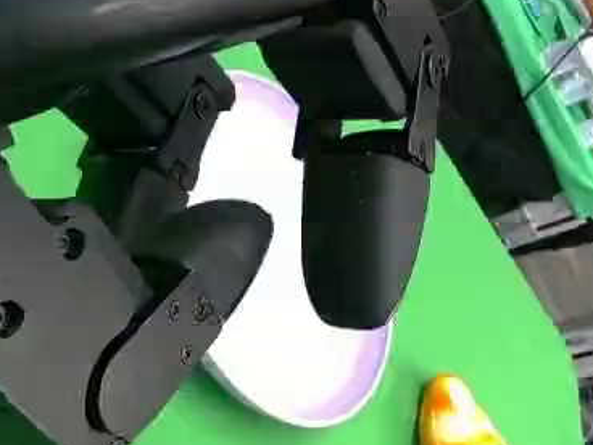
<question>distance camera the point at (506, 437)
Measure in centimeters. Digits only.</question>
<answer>54.4</answer>
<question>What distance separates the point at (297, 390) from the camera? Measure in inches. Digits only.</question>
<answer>13.4</answer>
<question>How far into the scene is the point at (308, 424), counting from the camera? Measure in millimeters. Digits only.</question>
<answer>313</answer>
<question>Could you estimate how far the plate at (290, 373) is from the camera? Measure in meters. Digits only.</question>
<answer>0.341</answer>
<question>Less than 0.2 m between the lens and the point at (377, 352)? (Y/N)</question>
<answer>N</answer>
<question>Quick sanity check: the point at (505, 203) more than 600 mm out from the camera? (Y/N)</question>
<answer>Y</answer>
